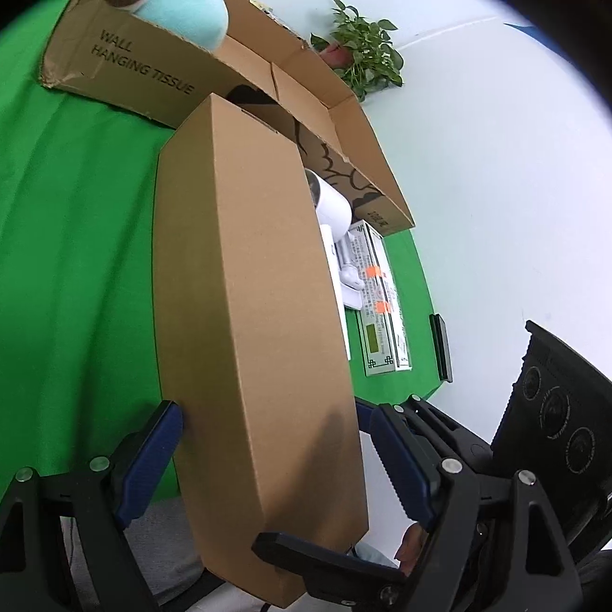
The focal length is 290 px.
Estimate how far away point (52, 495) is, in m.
0.052
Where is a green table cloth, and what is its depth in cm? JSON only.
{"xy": [47, 366], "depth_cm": 9.9}
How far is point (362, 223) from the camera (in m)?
0.346
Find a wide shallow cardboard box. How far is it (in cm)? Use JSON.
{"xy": [253, 364], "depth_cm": 10.5}
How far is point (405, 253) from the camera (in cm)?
62.2
